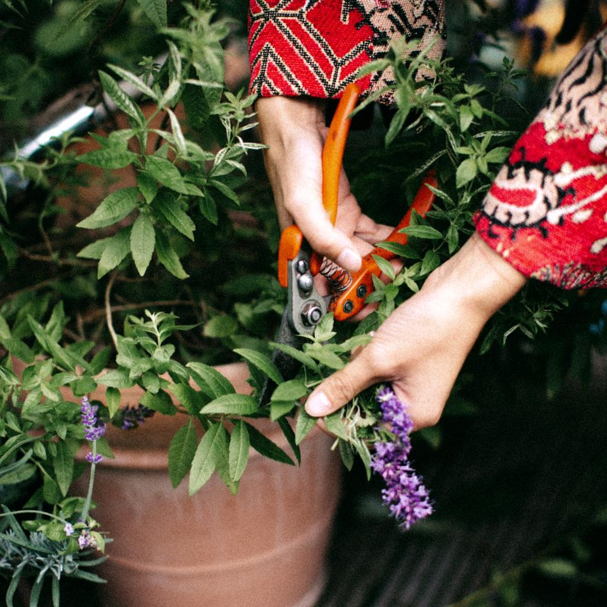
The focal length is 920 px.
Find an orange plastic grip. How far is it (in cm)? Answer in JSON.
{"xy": [327, 184], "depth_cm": 55.2}
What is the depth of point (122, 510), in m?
0.658
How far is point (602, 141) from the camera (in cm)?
47.4
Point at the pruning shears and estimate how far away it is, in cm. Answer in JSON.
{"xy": [313, 263], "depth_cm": 55.6}
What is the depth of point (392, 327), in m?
0.515
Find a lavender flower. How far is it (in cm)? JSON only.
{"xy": [399, 465], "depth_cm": 49.7}
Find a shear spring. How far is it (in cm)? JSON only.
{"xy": [336, 275], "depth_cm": 57.3}
